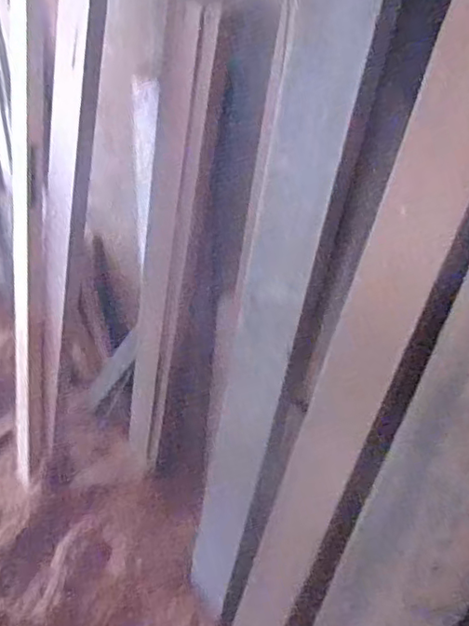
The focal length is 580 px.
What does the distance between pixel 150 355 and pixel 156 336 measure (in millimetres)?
58

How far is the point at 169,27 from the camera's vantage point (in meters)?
0.915

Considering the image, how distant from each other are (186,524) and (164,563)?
0.096 metres

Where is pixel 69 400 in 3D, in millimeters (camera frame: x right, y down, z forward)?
(-449, 235, 1554)

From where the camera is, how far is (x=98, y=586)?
4.288 ft

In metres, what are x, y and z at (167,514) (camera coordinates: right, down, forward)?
(-0.160, 0.470, 1.365)

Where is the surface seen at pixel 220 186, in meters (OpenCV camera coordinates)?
(-0.026, -0.220, 1.005)

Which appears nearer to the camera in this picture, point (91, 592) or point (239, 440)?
point (239, 440)

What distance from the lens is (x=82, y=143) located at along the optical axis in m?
1.007

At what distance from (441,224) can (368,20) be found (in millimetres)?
227

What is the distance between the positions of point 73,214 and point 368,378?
0.617 m

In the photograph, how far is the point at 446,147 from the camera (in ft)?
1.985

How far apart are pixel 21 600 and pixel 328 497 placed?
781 mm

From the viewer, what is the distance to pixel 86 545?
1.350 meters

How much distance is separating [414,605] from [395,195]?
58.6cm

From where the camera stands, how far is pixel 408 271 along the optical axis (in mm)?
681

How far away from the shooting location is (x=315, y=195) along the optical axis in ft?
2.396

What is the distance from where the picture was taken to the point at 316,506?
96.7 centimetres

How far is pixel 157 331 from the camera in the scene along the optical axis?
1.304 metres

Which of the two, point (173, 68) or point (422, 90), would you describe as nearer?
point (422, 90)

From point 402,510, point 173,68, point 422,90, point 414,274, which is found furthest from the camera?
point 173,68

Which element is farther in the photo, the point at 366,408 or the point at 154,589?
the point at 154,589

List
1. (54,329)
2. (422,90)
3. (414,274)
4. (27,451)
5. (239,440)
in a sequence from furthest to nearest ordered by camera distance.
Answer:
(27,451), (54,329), (239,440), (414,274), (422,90)
